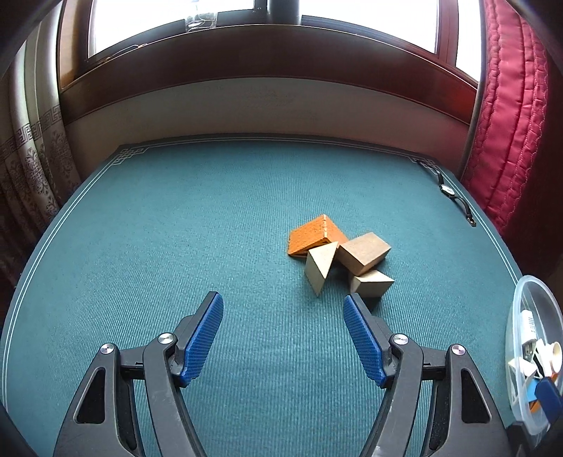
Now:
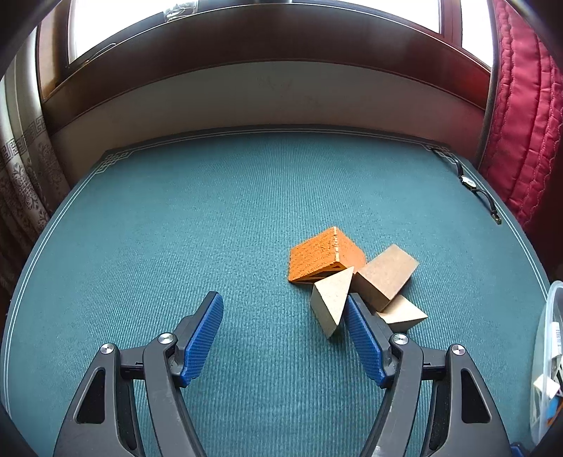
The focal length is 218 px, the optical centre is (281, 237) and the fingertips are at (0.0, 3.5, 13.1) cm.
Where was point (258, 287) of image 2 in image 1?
[265, 257]
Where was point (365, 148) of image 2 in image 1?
[355, 158]
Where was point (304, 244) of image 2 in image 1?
[301, 227]
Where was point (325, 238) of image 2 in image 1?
[317, 222]
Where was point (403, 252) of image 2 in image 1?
[378, 238]
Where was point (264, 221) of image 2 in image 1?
[268, 211]
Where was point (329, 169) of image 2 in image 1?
[323, 173]
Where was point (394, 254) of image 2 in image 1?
[370, 238]
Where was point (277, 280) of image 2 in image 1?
[279, 253]
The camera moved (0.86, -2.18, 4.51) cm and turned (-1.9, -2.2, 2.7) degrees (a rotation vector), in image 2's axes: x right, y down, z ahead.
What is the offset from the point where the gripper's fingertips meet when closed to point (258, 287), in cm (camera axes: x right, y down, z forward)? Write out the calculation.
Match in image 1: (265, 257)
Lens distortion: small
Without the rotation = (265, 257) rotated by (1.9, 2.2, -2.7) degrees = (274, 250)
Parallax in y = 250 − 287 = -37 px
Pixels from centre = 250 − 237 = 13 px
Depth = (focal length × move down − pixels from centre × move ahead) / parallax = (218 × (-2.18) − 13 × 4.51) / (-37) = (-475.24 − 58.63) / (-37) = -533.87 / (-37) = 14.4 cm
Right of the camera = (x − centre x) × depth / focal length = (258 − 281) × 14.4 / 218 = -1.5 cm
Down from the camera = (y − centre y) × depth / focal length = (287 − 237) × 14.4 / 218 = 3.3 cm
Offset = (right, down, depth) − fingertips = (-1.5, 3.3, 14.4) − (0.0, 3.5, 13.1) = (-1.5, -0.2, 1.3) cm
If I closed now, would that point be between the fingertips? maybe
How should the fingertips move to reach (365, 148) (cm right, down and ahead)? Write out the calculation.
Match in image 1: (355, 158)
Lens distortion: too large to triangulate
Depth by eye ≈ 28.5 cm
Right of the camera ≈ 12.4 cm
Down from the camera ≈ -13.2 cm
Offset = (right, down, depth) − fingertips = (12.4, -13.2, 28.5) − (0.0, 3.5, 13.1) = (12.4, -16.7, 15.4) cm
If I closed now, would that point be between the fingertips? no
